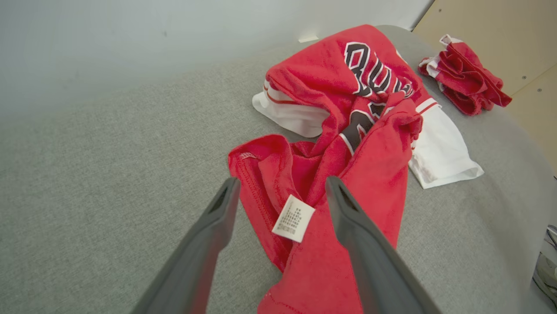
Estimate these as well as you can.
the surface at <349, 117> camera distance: 19.7 cm.
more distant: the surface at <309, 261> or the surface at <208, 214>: The surface at <309, 261>.
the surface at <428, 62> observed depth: 35.4 cm.
